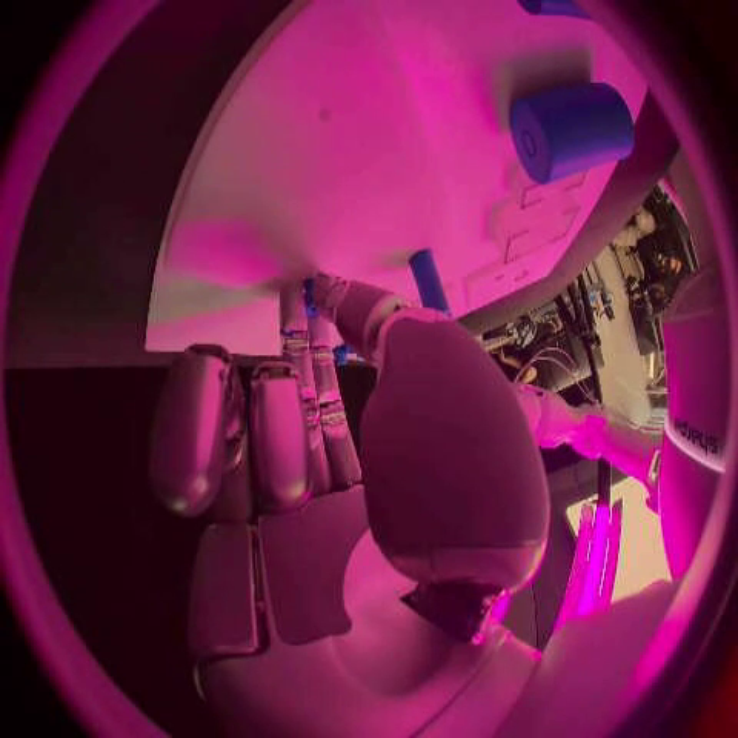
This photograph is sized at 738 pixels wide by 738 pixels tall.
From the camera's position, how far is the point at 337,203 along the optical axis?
3.24 inches

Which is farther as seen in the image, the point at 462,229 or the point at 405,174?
the point at 462,229

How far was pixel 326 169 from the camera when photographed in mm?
66

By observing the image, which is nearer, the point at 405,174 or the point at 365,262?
the point at 405,174

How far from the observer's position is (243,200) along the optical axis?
2.44 inches

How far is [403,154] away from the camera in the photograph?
0.07 metres

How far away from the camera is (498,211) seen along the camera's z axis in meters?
0.11

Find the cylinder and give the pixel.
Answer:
(571, 129)

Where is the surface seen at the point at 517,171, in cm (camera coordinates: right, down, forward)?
(9.3, -9.5, 8.2)

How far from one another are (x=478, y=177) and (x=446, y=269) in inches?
3.52

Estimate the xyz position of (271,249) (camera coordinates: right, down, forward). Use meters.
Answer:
(-0.046, -0.047, 0.091)

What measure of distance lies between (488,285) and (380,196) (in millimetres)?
201

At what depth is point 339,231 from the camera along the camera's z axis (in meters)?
0.10

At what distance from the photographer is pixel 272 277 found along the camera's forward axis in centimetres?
10.9

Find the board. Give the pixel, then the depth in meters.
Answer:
(355, 154), 0.064 meters

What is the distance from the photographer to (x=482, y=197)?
100mm

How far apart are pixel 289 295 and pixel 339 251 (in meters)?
0.04

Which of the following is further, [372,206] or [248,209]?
[372,206]

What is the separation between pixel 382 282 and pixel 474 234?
0.262ft
